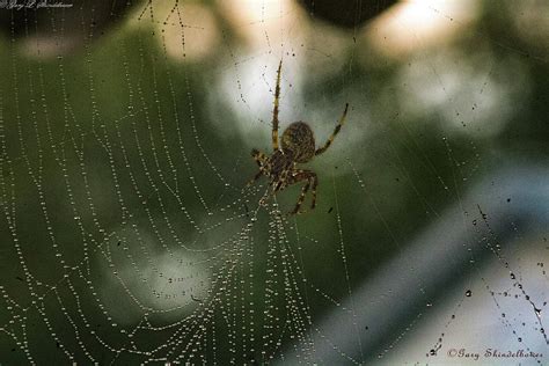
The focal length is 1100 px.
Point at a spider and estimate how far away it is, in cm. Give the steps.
Position in the image: (292, 154)
Edges: (282, 61), (290, 213)
Size in the image = √((290 - 282)² + (213 - 61)²) = 152 px
Real size ≈ 3.1 cm
Distance = focal length · real size / size in the image = 1100 · 3.1 / 152 = 22.4 cm
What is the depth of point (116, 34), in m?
0.218
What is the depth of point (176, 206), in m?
0.235
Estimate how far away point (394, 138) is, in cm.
25.1
